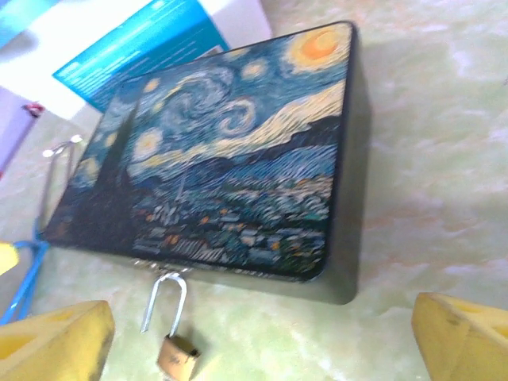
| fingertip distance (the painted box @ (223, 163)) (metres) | 0.121 |
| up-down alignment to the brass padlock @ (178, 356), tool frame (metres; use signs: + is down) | 0.134 |
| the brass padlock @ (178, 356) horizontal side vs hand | left |
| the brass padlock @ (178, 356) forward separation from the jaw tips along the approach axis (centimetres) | 8.5 |
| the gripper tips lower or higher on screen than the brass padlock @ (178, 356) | higher |
